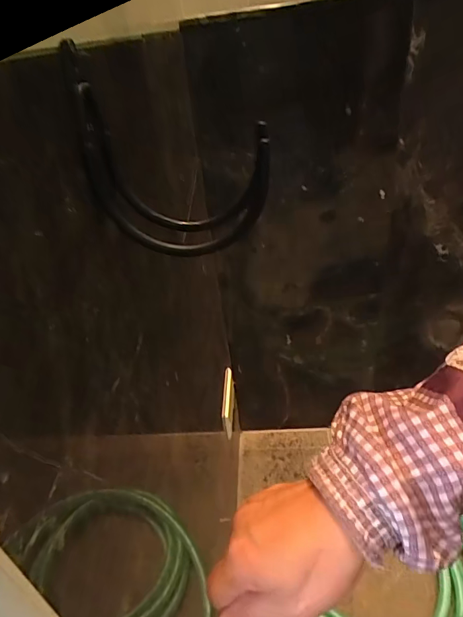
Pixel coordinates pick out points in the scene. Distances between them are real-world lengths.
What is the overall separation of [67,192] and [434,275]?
3.229ft

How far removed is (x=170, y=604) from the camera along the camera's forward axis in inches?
39.48

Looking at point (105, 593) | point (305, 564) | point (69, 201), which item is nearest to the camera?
point (305, 564)

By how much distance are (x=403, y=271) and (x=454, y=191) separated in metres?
0.216

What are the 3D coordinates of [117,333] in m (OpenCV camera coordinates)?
(-0.101, 0.022, 0.369)

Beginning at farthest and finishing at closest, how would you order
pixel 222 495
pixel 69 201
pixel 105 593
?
pixel 222 495 → pixel 105 593 → pixel 69 201

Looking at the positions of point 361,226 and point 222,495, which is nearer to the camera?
point 361,226

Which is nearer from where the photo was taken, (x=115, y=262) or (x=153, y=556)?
(x=115, y=262)

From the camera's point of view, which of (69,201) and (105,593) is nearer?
(69,201)

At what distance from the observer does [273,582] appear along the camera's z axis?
21.5 cm

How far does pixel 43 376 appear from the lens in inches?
9.61

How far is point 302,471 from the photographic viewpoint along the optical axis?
4.199 feet

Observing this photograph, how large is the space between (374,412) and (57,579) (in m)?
1.032

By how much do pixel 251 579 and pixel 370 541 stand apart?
6.7cm

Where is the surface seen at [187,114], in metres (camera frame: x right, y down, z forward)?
(-0.083, -0.365, 0.787)

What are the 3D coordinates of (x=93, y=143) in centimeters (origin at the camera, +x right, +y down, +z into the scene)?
(-10.9, -13.1, 33.2)

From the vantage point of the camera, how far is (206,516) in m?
1.209

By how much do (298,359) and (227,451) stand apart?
1.312 ft

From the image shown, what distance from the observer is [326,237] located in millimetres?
1027

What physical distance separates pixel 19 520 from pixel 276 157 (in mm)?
807

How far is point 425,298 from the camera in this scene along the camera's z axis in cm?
110.7

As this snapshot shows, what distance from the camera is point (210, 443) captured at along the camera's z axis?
1.378 m

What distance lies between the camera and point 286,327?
1178 mm
